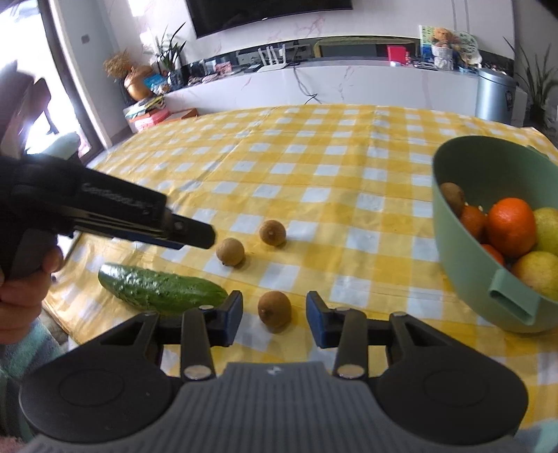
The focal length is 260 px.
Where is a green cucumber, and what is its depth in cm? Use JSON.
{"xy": [169, 294], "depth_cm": 19.2}
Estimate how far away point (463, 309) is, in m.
0.161
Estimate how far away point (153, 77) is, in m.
1.890
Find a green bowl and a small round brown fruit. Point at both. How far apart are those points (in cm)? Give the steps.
Green bowl: at (491, 169), depth ≈ 19.8 cm
Small round brown fruit: at (274, 305), depth ≈ 18.2 cm
Gap in the image plane ≈ 25.7 cm
Depth gap = 19.8 - 18.2 = 1.6 cm
Total distance = √(gap in the image plane² + depth gap²) = √(25.7² + 1.6²) = 25.7 cm
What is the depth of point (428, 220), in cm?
23.4
